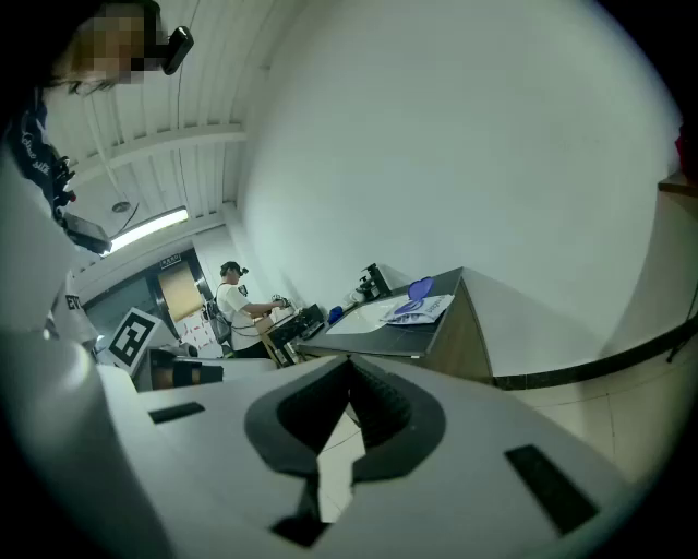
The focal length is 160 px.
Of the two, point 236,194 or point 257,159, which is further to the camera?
point 236,194

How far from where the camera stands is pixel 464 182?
0.46 meters

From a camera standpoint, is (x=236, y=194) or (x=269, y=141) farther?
(x=236, y=194)

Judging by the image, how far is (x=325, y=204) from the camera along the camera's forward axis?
0.96m

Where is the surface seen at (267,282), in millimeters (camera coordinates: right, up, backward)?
(-1190, -78, -2251)

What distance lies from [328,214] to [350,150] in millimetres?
389

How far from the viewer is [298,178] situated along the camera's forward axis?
104.0cm

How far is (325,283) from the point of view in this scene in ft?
4.13

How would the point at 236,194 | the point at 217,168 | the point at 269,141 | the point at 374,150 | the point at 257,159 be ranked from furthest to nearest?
the point at 236,194 → the point at 217,168 → the point at 257,159 → the point at 269,141 → the point at 374,150

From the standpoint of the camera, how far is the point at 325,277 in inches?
48.55

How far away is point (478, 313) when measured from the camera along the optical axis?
596mm

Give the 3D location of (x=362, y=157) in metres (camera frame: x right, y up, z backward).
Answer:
(0.061, 0.563, -0.680)

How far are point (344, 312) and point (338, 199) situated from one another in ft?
2.16

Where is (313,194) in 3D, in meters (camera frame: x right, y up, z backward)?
(-0.236, 0.536, -1.000)

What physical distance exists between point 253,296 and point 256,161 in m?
1.75

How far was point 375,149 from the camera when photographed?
2.035 feet

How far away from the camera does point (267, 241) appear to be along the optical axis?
1766 millimetres

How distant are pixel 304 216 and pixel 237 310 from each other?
1.00 meters

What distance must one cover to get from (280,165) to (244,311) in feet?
4.33

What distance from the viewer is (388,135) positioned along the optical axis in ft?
1.81

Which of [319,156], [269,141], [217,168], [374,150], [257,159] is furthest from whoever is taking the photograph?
[217,168]

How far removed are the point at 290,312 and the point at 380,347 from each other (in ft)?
5.24
